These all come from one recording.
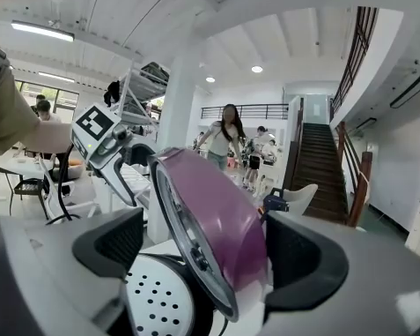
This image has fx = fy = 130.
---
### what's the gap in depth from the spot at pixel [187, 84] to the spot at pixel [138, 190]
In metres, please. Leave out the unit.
0.21

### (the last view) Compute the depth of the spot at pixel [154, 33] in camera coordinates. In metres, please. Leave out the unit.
1.32

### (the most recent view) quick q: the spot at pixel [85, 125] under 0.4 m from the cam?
Yes.

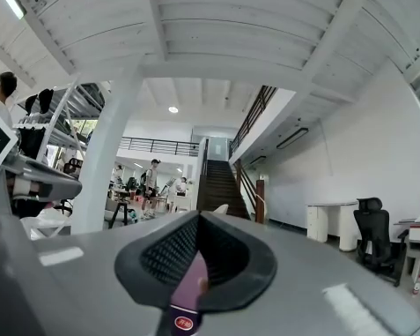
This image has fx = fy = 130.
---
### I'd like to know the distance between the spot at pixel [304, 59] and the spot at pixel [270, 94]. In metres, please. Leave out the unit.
1.43

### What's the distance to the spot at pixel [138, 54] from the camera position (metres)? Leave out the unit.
1.31

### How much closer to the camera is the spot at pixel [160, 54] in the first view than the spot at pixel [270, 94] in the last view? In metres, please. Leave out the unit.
1.05

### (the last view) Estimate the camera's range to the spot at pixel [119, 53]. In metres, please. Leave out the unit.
1.25

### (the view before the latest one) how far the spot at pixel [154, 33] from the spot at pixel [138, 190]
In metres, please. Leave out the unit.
2.36

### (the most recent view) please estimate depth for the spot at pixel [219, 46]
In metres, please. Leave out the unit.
1.24

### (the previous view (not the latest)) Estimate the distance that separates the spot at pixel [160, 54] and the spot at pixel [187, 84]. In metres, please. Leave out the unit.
1.11

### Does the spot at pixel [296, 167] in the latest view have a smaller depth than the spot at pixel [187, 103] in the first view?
No.

